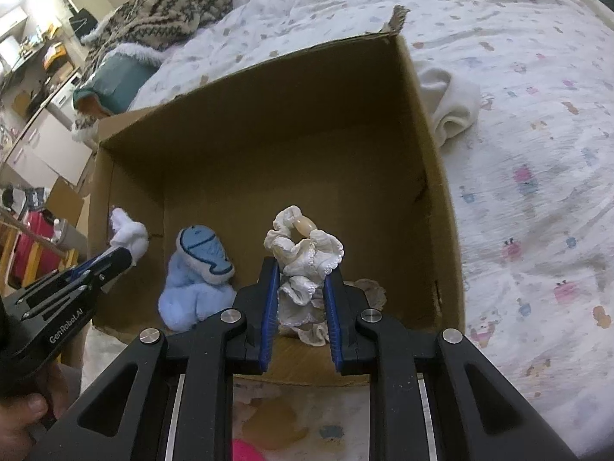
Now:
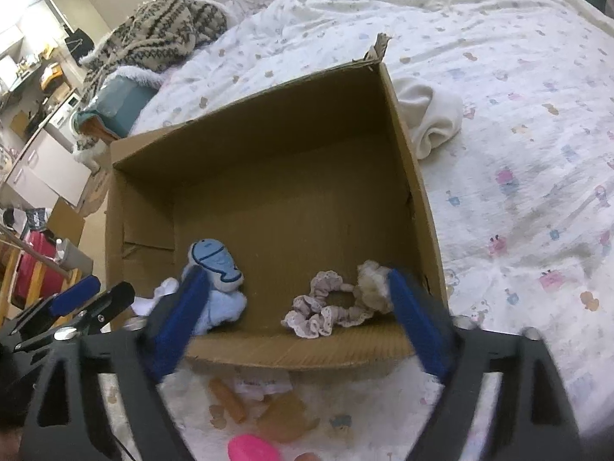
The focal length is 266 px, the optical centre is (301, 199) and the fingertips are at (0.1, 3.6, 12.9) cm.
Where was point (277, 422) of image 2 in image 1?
[264, 429]
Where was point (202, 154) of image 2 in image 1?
[196, 132]
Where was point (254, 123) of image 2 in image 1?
[253, 98]
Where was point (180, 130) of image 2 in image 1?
[171, 105]
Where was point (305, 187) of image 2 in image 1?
[307, 174]
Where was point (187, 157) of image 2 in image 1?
[179, 135]
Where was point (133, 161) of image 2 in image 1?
[121, 140]
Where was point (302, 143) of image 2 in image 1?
[306, 125]
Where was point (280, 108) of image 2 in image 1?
[282, 82]
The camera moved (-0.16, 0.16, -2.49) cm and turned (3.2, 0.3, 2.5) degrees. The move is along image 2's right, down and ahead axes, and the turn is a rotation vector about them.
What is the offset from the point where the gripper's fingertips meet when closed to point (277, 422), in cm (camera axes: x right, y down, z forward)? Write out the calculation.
In image 1: (264, 429)
Lens distortion: too large to triangulate
Depth by eye ≈ 16.3 cm
Right of the camera ≈ -2.0 cm
Down from the camera ≈ 18.6 cm
From the fingertips = (right, down, depth) − fingertips = (-2.0, 18.6, 16.3) − (0.1, 3.6, 12.9) = (-2.1, 15.0, 3.4) cm
Between the fingers? no
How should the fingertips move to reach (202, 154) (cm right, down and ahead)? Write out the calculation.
In image 1: (196, 132)
Lens distortion: too large to triangulate
Depth by eye ≈ 24.6 cm
Right of the camera ≈ -9.7 cm
Down from the camera ≈ -4.4 cm
From the fingertips = (right, down, depth) − fingertips = (-9.7, -4.4, 24.6) − (0.1, 3.6, 12.9) = (-9.8, -8.0, 11.7) cm
Between the fingers? no
